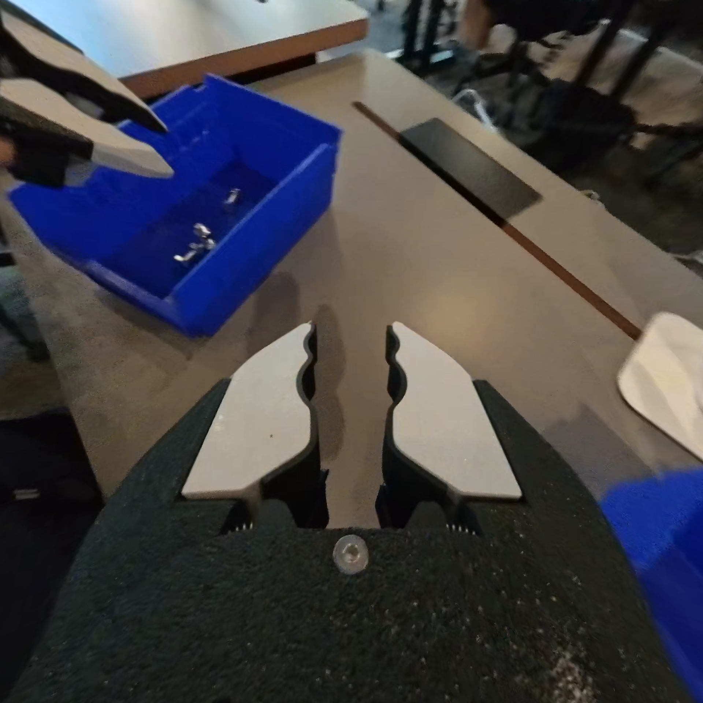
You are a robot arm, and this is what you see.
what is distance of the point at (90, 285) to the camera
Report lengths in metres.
0.364 metres from the camera.
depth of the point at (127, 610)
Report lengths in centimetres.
Its depth is about 4.3 centimetres.
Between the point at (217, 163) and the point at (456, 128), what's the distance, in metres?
About 0.428 metres apart.
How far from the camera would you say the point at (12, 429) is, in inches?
Roughly 11.5 inches.
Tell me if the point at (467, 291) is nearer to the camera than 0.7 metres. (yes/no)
yes
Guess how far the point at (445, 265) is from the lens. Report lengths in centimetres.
Approximately 40.9 centimetres.
